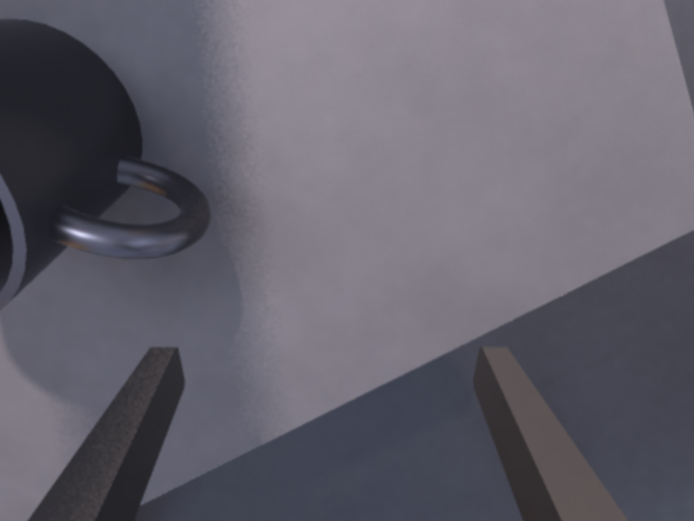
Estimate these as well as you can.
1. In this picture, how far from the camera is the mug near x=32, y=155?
11.5 centimetres
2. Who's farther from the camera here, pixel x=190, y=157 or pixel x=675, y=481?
pixel x=675, y=481
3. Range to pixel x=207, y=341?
23.1 centimetres
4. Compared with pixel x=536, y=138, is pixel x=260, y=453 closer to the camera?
nope
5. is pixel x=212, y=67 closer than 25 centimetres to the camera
yep
